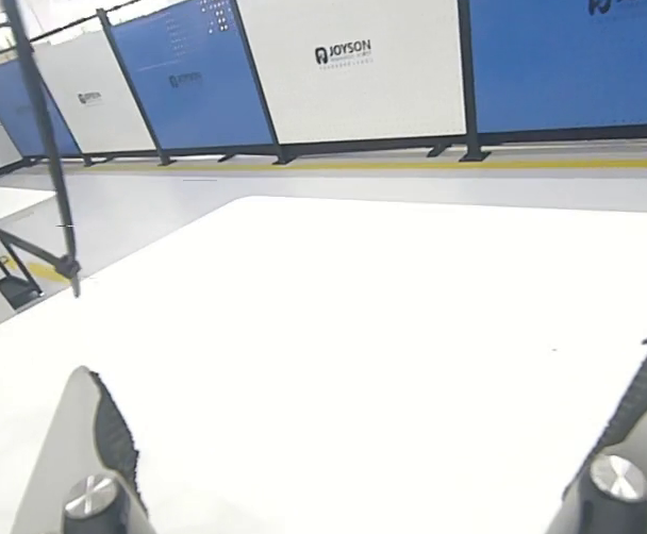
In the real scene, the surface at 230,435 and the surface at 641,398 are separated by 282 millimeters, point to point.
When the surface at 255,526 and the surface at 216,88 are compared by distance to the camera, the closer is the surface at 255,526.
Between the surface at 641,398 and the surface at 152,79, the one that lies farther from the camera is the surface at 152,79.
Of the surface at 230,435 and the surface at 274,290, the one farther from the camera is the surface at 274,290.
